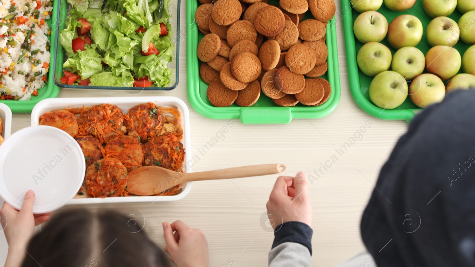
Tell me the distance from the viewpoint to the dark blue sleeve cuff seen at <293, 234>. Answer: Around 62.7 centimeters.
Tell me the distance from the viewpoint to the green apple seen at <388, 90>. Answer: Around 74.8 centimeters.
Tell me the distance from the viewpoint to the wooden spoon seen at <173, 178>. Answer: Around 67.4 centimeters.
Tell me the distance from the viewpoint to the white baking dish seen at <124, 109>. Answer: Around 72.6 centimeters.
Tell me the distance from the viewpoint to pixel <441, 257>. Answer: Around 29.1 centimeters.
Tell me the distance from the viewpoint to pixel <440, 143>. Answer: Around 28.3 centimeters.
